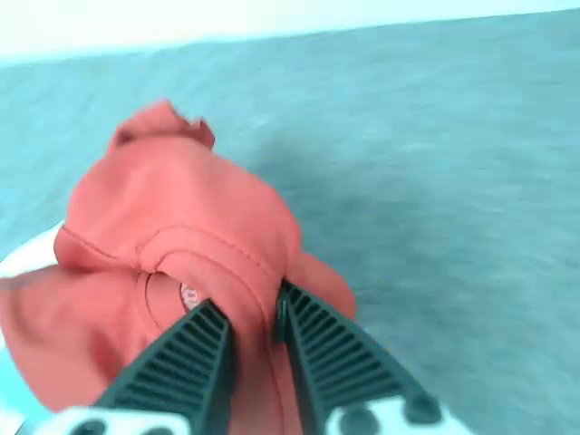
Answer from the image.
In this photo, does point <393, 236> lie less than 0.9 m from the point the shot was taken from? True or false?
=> true
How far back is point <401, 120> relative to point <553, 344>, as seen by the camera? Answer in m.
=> 0.09
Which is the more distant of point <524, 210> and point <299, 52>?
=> point <299, 52>
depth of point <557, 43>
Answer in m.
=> 0.43
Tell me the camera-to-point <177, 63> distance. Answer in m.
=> 0.46
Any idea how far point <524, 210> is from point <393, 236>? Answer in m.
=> 0.12
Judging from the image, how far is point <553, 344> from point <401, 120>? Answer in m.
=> 0.24
